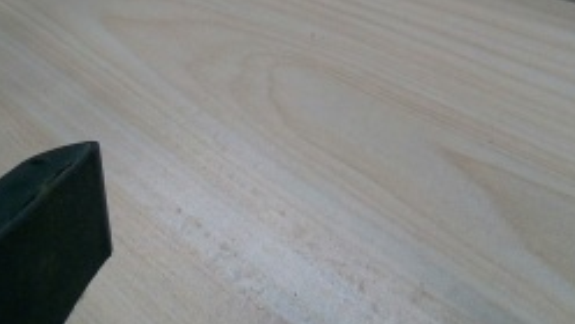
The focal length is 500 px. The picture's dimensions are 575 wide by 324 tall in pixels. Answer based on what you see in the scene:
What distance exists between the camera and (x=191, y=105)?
177 mm

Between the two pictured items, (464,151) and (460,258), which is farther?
(464,151)

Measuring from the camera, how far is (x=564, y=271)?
126mm

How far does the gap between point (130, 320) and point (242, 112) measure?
0.245 feet

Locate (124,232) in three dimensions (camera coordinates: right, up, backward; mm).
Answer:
(-47, -20, -148)

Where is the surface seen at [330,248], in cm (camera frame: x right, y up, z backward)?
(1.2, -2.3, -13.8)

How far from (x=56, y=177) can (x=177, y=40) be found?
0.463ft

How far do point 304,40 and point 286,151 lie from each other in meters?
0.06

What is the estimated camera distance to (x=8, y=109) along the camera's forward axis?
186 mm

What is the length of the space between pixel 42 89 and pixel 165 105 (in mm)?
52

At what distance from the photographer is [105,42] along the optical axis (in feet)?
0.67

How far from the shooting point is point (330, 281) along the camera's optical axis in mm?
132

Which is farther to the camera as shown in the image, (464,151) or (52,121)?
(52,121)

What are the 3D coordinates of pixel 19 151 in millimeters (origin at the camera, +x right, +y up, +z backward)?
(-91, 4, -172)

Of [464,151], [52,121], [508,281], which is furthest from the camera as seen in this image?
[52,121]

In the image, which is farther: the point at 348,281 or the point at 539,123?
the point at 539,123

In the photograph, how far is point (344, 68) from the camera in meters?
0.18

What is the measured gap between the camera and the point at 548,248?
0.428ft

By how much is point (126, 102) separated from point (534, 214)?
13.8cm

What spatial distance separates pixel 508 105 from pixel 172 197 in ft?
0.36

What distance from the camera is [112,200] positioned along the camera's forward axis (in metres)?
0.15

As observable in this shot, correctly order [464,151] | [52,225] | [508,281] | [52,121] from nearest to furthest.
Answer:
[52,225] → [508,281] → [464,151] → [52,121]

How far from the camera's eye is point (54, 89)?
0.624 feet
